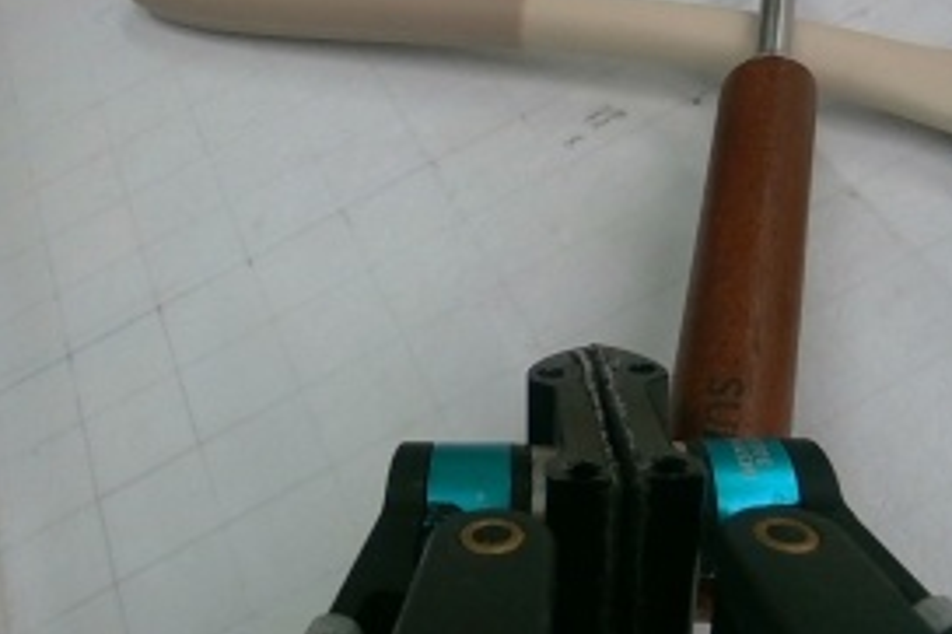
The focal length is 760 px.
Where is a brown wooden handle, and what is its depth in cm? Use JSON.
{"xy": [740, 324], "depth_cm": 10.2}
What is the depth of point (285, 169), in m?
0.188
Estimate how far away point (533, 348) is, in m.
0.153
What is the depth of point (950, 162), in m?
0.153
